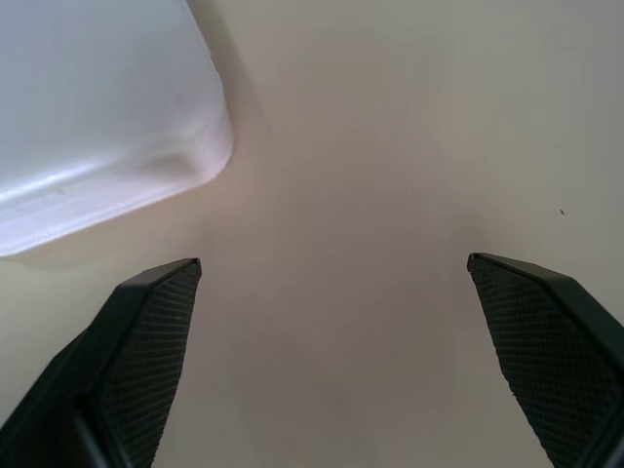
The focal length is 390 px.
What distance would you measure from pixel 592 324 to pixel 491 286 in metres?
0.03

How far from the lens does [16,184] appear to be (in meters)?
0.09

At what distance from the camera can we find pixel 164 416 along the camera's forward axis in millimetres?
75

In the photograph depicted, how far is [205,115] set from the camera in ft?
0.33

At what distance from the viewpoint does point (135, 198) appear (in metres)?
0.12

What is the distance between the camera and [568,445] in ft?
0.21

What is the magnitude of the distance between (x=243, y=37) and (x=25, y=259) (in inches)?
4.17

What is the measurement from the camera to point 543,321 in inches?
2.79

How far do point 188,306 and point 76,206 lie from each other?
0.162ft

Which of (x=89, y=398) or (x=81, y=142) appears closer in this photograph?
(x=89, y=398)

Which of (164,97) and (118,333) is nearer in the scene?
(118,333)

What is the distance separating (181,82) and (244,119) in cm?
3.3

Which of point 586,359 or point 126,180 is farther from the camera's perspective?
point 126,180

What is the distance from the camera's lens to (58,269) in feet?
0.39

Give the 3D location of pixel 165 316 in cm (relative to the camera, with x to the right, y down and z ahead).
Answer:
(-2.8, 1.7, 7.7)

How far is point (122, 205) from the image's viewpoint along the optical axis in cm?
12.0

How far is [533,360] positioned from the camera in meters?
0.07

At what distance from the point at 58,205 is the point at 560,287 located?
123mm

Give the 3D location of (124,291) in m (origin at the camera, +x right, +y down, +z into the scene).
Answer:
(-0.034, 0.011, 0.072)

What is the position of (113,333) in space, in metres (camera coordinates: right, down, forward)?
(-0.031, 0.016, 0.062)
